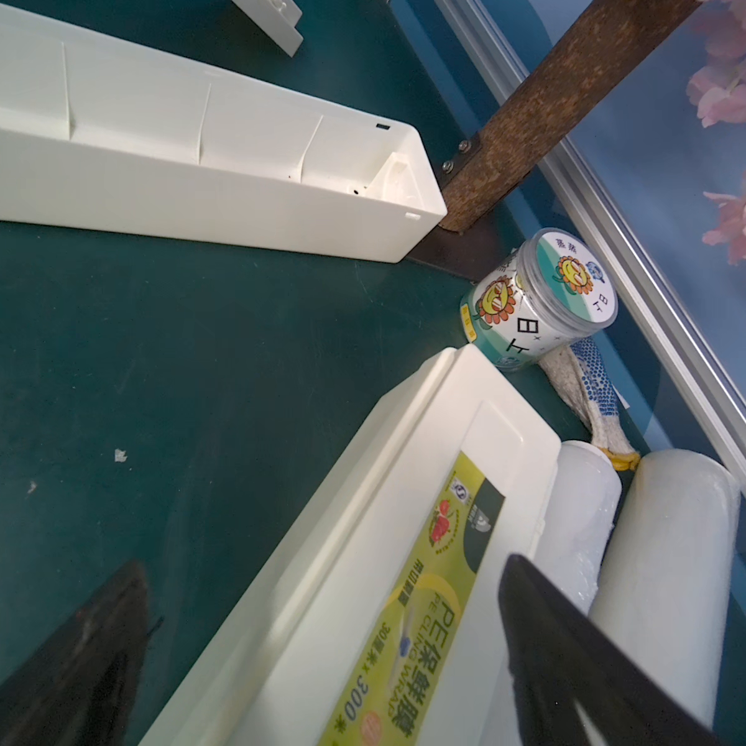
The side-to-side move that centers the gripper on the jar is 165 millimeters right.
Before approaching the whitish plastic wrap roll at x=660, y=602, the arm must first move 223 millimeters right and 168 millimeters down.
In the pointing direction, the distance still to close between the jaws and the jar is 228 millimeters.
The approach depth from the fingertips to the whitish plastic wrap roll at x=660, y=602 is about 115 millimeters.
